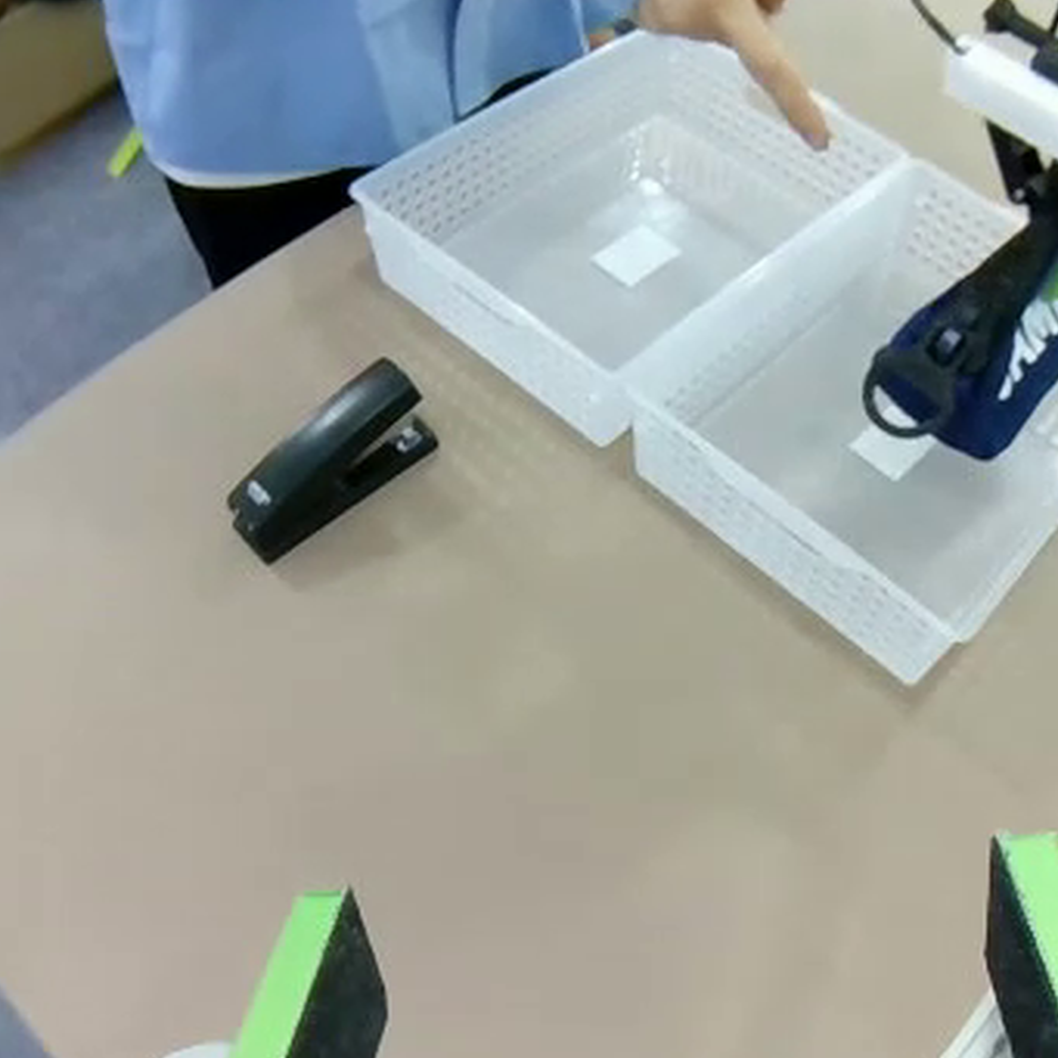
In camera coordinates, the black stapler at (364,432) has a depth of 56.5 cm.
At its longest, the black stapler at (364,432) measures roughly 11.6 cm.
